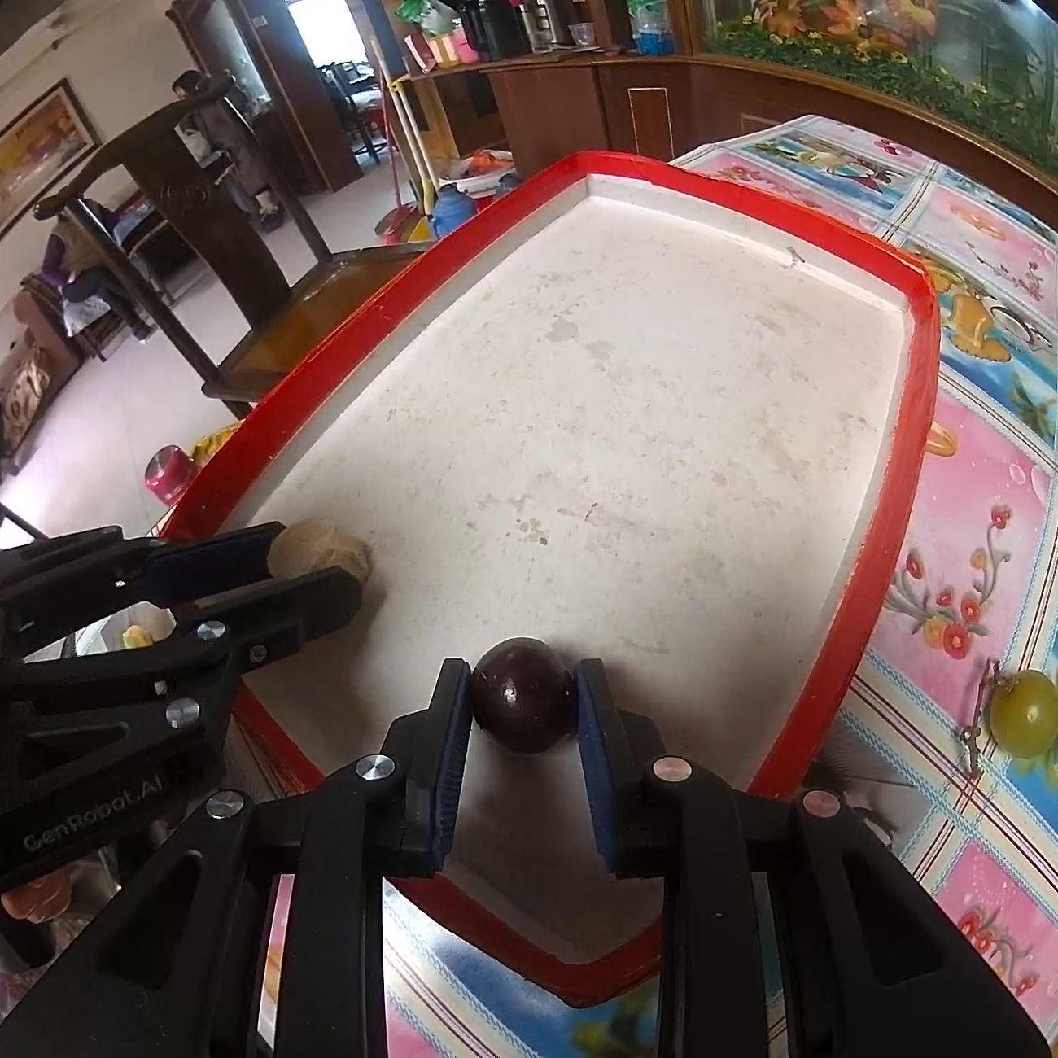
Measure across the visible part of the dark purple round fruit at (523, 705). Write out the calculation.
Physical size ≈ 2.7 cm
Endpoints: (523, 637), (523, 754)
Size in the image = 754 - 637 = 117 px
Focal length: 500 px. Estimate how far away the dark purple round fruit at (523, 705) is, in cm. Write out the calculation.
Depth = focal length × physical size / size in the image = 500 × 2.7 / 117 = 11.5 cm
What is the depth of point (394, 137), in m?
1.471
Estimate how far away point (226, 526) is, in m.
0.170
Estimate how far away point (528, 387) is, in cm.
18.0
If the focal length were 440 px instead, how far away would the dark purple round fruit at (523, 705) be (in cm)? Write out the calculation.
Depth = focal length × physical size / size in the image = 440 × 2.7 / 117 = 10.2 cm
